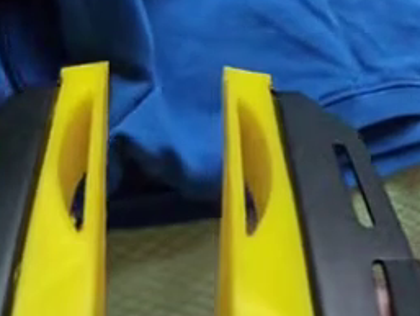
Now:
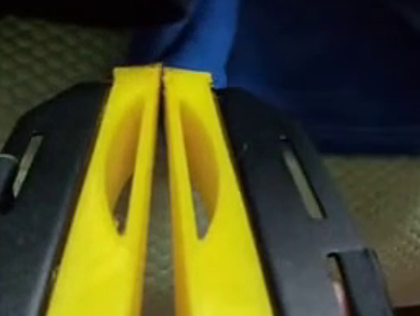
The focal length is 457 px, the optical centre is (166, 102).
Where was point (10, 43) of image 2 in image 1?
out of view
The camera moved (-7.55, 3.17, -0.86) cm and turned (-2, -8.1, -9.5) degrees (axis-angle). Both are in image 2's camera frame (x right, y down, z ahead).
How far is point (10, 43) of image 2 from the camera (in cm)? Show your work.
Same point in image 1: out of view, so can't triangulate
Depth ≈ 22.9 cm
